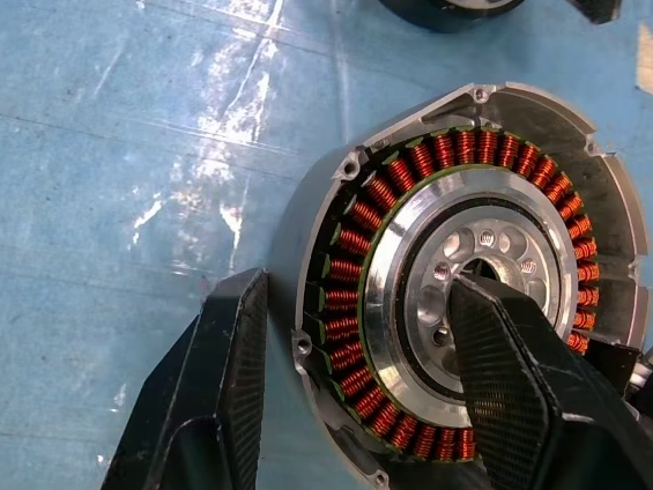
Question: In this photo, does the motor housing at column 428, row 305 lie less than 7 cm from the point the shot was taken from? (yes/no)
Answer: no

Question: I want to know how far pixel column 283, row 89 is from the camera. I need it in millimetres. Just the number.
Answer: 127

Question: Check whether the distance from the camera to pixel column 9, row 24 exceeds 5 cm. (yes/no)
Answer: yes

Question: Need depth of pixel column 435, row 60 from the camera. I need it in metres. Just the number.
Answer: 0.146

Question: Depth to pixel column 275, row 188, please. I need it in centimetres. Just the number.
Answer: 12.3

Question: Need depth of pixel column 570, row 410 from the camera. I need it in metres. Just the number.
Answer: 0.061

